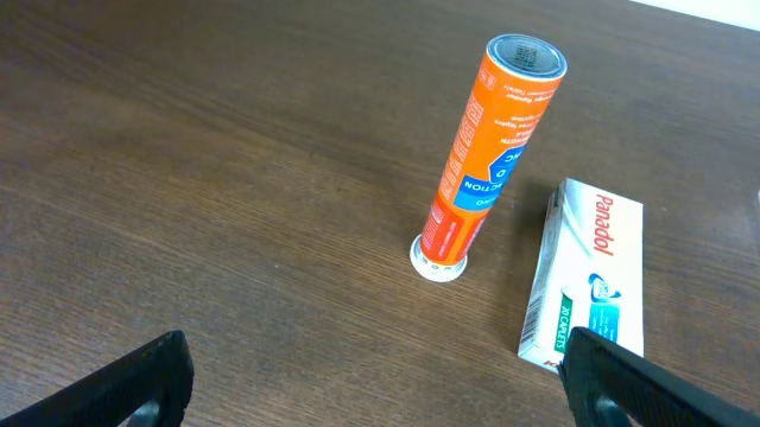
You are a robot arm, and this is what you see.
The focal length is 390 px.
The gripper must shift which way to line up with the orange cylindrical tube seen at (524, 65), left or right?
Pretty sure it's right.
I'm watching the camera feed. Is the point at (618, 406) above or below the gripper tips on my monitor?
In the picture, the point at (618, 406) is below the gripper tips.
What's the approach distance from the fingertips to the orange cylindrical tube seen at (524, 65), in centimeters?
Close to 7cm.
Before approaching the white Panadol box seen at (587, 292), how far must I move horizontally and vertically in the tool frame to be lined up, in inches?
Go 4in right and 2in down.
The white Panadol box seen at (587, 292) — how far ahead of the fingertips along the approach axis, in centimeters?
9cm.
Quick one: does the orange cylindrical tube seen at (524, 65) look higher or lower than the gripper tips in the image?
In the image, the orange cylindrical tube seen at (524, 65) appears higher than the gripper tips.
